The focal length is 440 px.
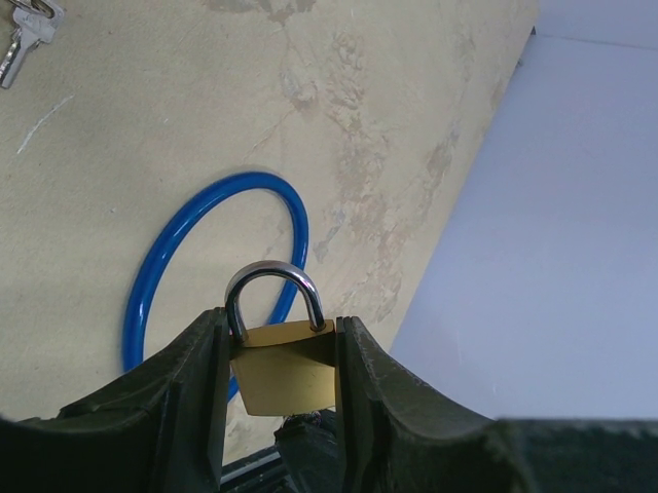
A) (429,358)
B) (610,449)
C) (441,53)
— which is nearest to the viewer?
(610,449)

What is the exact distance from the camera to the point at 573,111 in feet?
2.397

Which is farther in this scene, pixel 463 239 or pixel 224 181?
pixel 463 239

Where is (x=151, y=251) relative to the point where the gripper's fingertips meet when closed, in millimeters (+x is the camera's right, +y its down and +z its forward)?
(-94, -23, 119)

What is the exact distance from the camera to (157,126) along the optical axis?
0.790ft

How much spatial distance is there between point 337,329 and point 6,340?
0.613 ft

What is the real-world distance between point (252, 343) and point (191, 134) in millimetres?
165

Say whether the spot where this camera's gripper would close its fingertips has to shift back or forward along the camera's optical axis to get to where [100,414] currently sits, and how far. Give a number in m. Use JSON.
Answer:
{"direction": "back", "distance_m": 0.083}

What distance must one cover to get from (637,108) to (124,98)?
0.753 m

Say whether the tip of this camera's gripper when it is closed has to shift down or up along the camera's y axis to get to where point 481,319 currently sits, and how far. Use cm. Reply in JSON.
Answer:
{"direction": "down", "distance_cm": 9.6}

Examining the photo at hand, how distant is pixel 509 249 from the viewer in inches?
29.11

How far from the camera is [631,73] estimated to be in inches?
27.61

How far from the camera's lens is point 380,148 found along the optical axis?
0.460 metres

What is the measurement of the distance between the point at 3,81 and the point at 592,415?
0.766 m

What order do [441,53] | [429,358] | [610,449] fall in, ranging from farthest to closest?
[429,358] > [441,53] > [610,449]

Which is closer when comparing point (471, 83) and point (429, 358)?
point (471, 83)

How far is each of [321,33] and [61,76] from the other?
189 mm

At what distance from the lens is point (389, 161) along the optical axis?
48.6 cm

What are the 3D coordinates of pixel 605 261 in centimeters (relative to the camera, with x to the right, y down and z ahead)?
(41.2, 2.2, 67.4)

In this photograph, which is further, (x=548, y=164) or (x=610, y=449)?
(x=548, y=164)

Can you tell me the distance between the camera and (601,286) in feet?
2.195

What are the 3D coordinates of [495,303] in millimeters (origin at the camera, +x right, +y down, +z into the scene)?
(272, 94, 735)

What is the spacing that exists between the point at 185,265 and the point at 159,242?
35mm

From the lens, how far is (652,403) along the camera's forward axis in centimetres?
61.9

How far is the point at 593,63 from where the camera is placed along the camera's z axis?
72.9 cm

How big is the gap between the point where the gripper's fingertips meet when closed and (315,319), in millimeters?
11

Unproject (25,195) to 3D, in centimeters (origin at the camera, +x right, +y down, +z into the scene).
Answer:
(-14.1, -2.4, 19.8)
